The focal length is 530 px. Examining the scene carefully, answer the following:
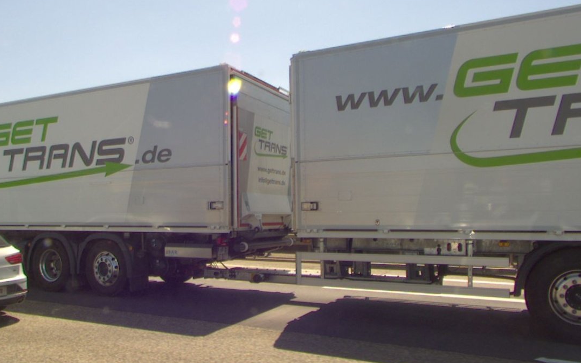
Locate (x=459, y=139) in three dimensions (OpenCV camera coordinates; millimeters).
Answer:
(2001, -484, 6834)

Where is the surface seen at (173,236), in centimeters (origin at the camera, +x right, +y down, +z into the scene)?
(-205, 93, 904)

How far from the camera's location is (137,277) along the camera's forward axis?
28.7ft

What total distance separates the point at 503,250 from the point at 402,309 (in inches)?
73.7

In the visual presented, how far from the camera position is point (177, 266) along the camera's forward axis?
8.98 meters

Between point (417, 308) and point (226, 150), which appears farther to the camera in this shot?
point (417, 308)

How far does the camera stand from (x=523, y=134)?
6547 mm

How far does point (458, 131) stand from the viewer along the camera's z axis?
268 inches

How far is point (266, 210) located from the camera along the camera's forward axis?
28.4 feet

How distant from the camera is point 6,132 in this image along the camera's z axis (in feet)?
33.0

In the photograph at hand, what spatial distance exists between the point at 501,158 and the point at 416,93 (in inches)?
48.3

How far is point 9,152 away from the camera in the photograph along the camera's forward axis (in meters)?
10.0

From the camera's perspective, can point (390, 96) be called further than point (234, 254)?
No

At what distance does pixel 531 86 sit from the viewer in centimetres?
655

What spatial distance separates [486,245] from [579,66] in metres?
2.22

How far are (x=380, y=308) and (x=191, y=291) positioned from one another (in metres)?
3.53

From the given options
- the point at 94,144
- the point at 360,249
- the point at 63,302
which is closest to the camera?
the point at 360,249

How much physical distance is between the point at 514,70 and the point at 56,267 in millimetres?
8294

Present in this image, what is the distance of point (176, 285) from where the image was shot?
10.5 m

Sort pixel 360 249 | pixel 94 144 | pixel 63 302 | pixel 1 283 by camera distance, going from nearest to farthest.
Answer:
1. pixel 1 283
2. pixel 360 249
3. pixel 63 302
4. pixel 94 144

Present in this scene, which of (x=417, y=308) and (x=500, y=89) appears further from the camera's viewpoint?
(x=417, y=308)

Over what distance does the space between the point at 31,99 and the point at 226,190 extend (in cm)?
471

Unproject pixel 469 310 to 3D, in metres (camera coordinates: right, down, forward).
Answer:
(2.69, 1.91, 8.54)
